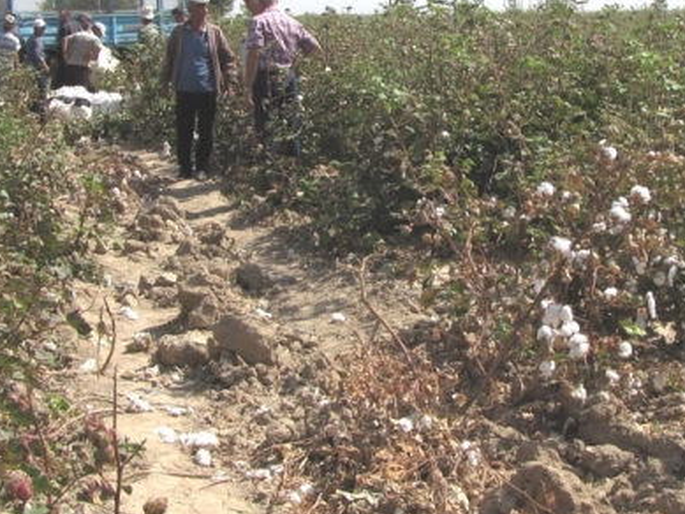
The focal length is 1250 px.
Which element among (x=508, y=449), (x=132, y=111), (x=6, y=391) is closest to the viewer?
(x=6, y=391)

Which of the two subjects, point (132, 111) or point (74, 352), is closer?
point (74, 352)

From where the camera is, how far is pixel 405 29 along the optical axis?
8897 millimetres

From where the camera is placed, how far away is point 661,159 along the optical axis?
14.7 feet

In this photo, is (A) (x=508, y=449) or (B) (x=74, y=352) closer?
(A) (x=508, y=449)

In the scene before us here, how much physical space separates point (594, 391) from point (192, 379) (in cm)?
162

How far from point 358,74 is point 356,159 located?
0.62 meters

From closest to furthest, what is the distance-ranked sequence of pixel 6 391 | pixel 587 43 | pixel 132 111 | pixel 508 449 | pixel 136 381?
pixel 6 391 < pixel 508 449 < pixel 136 381 < pixel 587 43 < pixel 132 111

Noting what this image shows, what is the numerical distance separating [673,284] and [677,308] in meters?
0.11

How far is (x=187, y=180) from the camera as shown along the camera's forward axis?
30.7ft

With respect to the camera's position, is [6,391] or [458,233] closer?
[6,391]

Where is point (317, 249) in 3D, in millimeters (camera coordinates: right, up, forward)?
(-135, 43, 6867)

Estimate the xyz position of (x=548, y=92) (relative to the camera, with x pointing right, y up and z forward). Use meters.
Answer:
(1.15, 0.92, 7.04)

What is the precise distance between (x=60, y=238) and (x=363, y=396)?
7.49 feet

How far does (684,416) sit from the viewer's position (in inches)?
169

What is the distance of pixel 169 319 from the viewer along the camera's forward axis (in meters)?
5.81

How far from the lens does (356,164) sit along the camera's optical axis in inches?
283

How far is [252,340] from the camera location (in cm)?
495

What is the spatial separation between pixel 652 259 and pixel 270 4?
4.76 meters

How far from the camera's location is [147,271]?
6685 mm

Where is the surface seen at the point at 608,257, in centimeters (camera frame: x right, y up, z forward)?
(96, 0, 457)

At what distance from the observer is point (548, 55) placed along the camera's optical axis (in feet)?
25.1

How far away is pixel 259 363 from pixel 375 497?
1338mm
